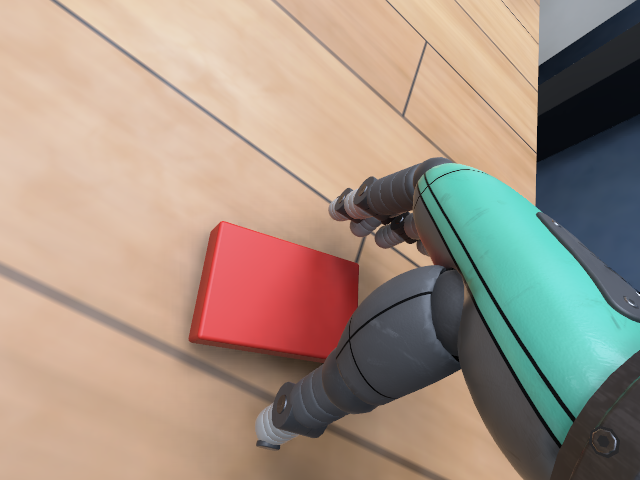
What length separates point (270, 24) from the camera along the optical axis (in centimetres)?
28.8

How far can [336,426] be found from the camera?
216 millimetres

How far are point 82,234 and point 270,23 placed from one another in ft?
0.681

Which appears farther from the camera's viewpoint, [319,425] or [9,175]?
[9,175]

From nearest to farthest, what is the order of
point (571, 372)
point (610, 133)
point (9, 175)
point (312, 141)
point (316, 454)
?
point (571, 372) < point (9, 175) < point (316, 454) < point (312, 141) < point (610, 133)

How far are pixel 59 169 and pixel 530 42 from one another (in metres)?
0.672

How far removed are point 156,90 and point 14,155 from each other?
8.0cm

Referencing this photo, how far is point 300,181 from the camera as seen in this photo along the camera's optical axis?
257 mm

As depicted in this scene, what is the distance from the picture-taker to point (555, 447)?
0.214 feet

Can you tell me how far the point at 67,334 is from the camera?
0.161 m

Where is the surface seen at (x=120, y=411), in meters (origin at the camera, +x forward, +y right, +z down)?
(0.163, -0.084, 0.072)

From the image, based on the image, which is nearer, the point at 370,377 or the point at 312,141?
the point at 370,377

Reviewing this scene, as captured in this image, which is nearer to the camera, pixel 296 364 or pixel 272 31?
pixel 296 364

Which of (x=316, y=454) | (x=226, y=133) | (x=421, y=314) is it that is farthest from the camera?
(x=226, y=133)

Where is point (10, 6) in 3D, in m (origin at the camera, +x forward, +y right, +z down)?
(0.190, -0.152, -0.115)

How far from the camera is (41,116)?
182 millimetres

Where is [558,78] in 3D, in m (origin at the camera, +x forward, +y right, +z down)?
(1.342, 0.827, -0.560)

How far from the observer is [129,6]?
0.744 feet

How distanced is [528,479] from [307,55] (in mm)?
299

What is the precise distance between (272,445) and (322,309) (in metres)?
0.075

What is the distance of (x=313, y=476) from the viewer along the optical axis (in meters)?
0.200

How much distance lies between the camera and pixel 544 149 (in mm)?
1412

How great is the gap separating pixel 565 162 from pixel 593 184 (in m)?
0.185
